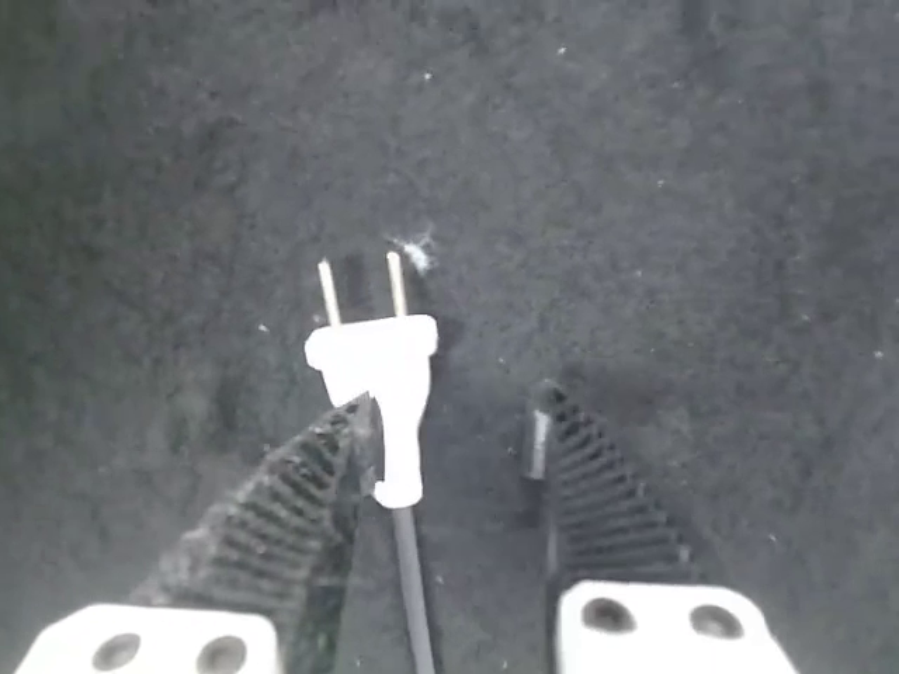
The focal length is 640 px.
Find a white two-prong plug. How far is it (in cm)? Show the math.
Position in the image: (379, 357)
Opposite edges: (322, 373), (428, 383)
Apparent size = sqrt((428 - 322)^2 + (383 - 373)^2) = 106 px
Real size: about 2.1 cm
Depth = focal length * real size / apparent size = 640 * 2.1 / 106 = 12.7 cm
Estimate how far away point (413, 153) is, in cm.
12.0
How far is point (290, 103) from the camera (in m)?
0.116
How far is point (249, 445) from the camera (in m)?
0.132
